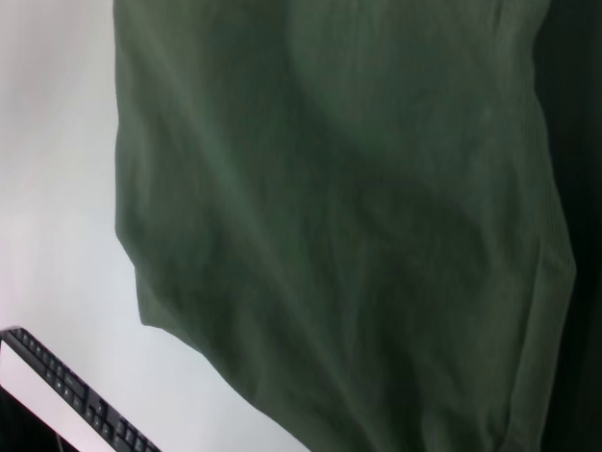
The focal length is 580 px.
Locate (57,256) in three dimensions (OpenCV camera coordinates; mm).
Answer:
(-169, 21, 409)

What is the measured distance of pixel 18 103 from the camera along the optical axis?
1.433ft

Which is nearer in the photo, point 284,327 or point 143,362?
point 284,327

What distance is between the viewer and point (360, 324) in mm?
224

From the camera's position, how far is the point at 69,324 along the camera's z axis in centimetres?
40.1

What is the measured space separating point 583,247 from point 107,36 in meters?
0.30

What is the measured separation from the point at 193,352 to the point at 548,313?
0.20 meters

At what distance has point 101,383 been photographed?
378 millimetres

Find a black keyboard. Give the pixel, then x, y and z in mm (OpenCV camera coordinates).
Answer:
[80,397], at (-146, 114, 392)

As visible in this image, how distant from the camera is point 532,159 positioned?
189 millimetres

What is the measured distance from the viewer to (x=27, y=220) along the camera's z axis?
434mm

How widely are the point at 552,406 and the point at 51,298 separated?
0.34 meters

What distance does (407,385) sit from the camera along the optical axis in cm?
21.5

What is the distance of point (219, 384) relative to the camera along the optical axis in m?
0.31

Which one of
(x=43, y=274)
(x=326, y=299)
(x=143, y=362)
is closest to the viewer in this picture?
(x=326, y=299)

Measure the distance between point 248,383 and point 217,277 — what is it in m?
0.05

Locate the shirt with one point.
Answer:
[360, 214]

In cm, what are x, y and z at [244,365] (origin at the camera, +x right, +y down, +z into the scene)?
(-2.5, 6.3, 26.3)

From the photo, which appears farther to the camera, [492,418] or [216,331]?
[216,331]
